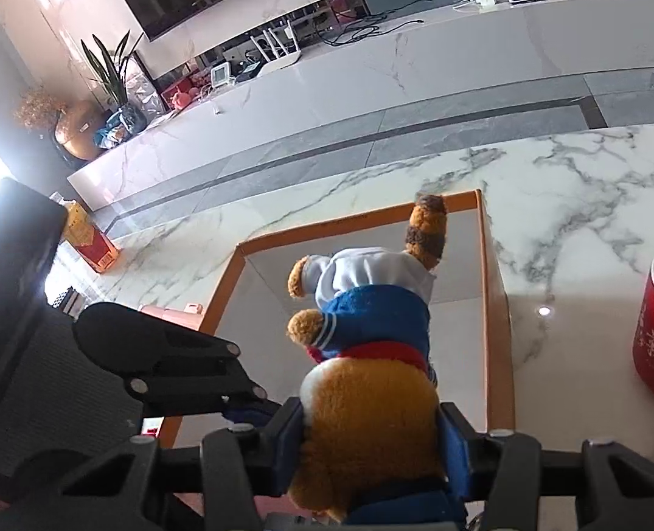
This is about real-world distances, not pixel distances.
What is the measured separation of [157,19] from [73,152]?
1010 mm

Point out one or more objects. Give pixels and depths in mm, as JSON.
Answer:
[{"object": "orange pack", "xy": [95, 246], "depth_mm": 784}, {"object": "marble table", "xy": [594, 197], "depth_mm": 401}, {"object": "plush animal", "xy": [375, 319], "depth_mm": 136}]

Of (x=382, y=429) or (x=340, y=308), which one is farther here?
(x=340, y=308)

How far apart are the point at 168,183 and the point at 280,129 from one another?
2.438 ft

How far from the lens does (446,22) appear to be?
1406 millimetres

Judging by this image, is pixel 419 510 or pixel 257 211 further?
pixel 257 211

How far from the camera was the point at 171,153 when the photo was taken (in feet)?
7.238

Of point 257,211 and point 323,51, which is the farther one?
point 323,51

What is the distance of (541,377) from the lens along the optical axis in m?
0.299

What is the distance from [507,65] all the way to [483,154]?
118.1cm

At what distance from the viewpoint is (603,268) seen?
1.111 ft

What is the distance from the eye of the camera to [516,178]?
473 mm

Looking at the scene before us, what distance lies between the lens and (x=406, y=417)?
11.2 centimetres

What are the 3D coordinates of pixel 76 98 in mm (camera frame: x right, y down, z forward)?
(-1572, -1058, 2394)

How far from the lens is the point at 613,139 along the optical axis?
17.71 inches

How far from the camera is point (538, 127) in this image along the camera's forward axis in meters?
1.230

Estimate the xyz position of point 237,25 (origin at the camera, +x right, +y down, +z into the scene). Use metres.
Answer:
(-0.429, -1.100, 1.862)

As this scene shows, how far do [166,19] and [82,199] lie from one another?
1388mm
